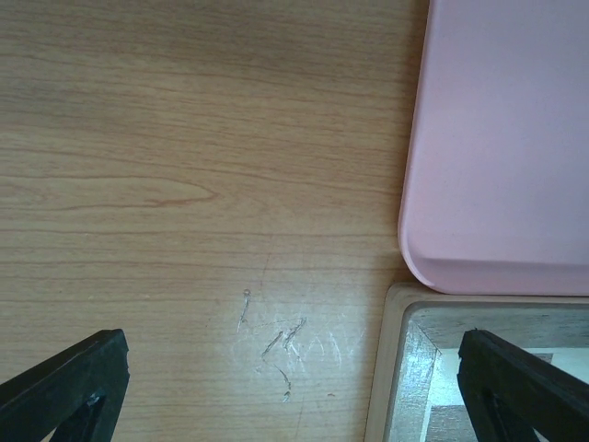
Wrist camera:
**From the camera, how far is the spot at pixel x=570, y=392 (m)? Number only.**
0.060

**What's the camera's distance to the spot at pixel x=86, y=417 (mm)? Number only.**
81

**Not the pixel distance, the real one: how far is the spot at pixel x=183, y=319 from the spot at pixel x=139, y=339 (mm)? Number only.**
25

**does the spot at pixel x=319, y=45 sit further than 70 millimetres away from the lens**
yes

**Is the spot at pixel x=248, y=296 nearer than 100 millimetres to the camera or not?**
no

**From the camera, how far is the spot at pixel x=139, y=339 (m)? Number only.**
0.179

